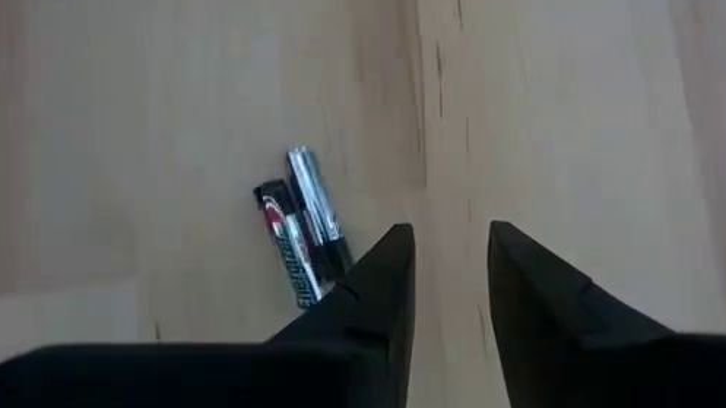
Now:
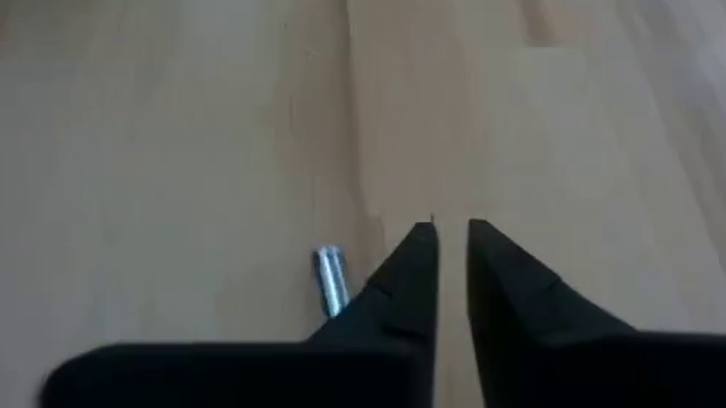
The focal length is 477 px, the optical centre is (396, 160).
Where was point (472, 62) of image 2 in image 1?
out of view
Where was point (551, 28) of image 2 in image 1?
out of view
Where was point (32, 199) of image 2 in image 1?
out of view
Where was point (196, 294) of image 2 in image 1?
[262, 47]
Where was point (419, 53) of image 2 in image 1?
out of view
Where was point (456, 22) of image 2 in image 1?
out of view
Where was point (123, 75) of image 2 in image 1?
out of view
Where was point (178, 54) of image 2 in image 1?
out of view
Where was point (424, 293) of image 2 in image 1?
on the gripper
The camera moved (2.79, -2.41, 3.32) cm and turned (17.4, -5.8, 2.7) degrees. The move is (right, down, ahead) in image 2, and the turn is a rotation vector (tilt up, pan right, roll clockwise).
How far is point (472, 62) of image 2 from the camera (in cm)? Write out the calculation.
Match in image 1: out of view, so can't triangulate
Estimated depth ≈ 18.1 cm
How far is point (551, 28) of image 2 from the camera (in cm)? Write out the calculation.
Match in image 1: out of view, so can't triangulate
Estimated depth ≈ 19.2 cm
